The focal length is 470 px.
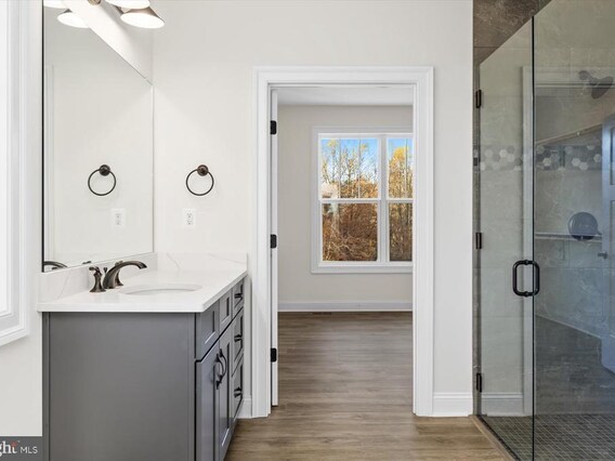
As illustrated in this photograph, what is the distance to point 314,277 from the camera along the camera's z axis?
6171 millimetres

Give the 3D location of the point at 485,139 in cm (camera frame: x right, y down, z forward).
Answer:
(105, -54, 274)

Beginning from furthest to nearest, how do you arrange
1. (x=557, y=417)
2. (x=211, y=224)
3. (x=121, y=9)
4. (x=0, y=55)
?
(x=211, y=224), (x=121, y=9), (x=557, y=417), (x=0, y=55)

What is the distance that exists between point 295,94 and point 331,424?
3.90 meters

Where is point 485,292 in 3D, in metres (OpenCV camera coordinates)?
(1.05, 0.37, 2.75)

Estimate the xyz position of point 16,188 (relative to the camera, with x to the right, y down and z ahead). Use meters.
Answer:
(-0.98, -0.14, 1.59)

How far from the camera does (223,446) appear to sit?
2158 mm

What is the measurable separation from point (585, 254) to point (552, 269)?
0.24 metres

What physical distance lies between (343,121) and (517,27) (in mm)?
3399

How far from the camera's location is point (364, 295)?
20.2 feet

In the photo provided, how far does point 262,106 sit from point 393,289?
3.89 meters

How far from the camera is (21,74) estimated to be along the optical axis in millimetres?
1603

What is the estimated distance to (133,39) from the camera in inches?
103

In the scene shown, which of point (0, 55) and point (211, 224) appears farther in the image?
point (211, 224)

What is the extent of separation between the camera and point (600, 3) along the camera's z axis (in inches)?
69.4

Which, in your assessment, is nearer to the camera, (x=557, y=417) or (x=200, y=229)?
(x=557, y=417)

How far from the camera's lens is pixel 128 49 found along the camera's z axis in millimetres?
2529

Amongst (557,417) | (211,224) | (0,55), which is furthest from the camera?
(211,224)

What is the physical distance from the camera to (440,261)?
288 centimetres

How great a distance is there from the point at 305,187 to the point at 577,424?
4596 mm

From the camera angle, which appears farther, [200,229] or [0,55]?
[200,229]

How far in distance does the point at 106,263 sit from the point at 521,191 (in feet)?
6.85

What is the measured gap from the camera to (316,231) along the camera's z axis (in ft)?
20.2
